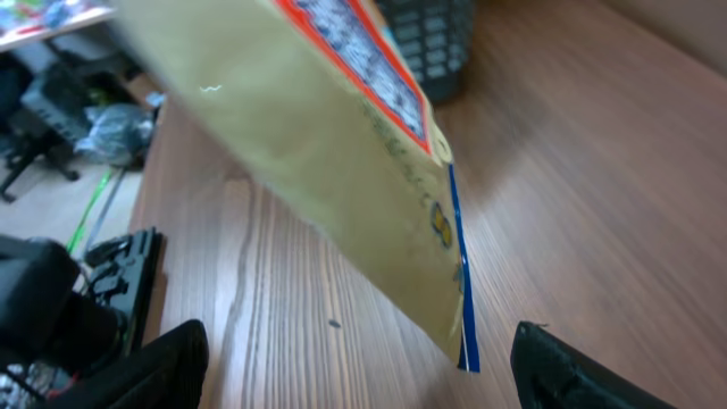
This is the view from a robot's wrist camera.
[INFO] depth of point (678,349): 28.5 cm
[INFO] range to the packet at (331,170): 10.5 cm
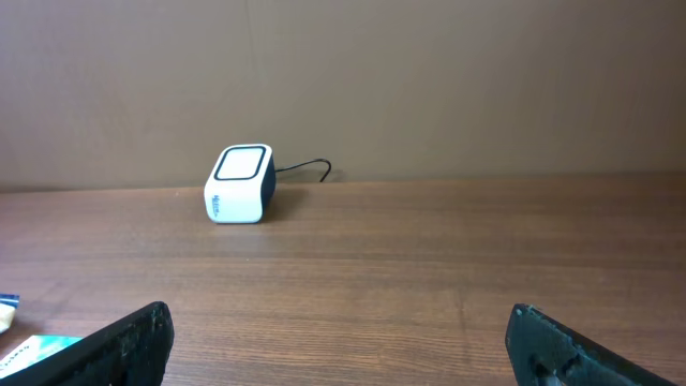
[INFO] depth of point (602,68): 50.9 cm
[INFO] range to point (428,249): 42.8 cm
